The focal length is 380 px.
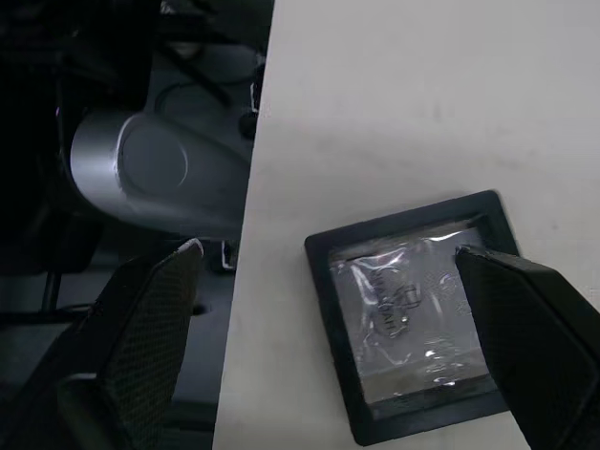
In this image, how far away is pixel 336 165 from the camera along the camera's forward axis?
0.492 feet

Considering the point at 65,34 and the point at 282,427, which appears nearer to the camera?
the point at 282,427

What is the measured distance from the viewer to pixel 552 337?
0.07 m

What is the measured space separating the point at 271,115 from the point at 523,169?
10.2 cm

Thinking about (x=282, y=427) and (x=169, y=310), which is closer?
(x=169, y=310)

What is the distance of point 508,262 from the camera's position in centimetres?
8.2

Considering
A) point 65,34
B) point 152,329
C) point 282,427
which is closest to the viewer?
point 152,329

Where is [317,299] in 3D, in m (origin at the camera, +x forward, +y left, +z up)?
(0.138, -0.006, -0.028)

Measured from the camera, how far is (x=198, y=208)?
33.8 cm

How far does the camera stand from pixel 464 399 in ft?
0.38

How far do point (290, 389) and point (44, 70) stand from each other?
27.6cm

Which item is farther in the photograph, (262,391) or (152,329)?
(262,391)

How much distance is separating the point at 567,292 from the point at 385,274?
0.07 meters

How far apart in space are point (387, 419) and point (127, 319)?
0.09 m

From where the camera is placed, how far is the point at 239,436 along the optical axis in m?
0.13

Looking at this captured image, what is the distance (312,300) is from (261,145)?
0.215 feet

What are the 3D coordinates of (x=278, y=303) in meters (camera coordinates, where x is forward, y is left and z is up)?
(0.139, 0.008, -0.029)

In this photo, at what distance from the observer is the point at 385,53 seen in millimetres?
157

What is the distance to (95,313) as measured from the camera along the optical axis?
2.52 inches

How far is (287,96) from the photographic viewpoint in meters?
0.16

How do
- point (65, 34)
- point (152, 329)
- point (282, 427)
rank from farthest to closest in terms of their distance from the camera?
1. point (65, 34)
2. point (282, 427)
3. point (152, 329)

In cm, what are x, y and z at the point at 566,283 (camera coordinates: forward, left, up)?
(7.2, -5.2, -1.1)

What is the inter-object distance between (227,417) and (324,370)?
0.04 m
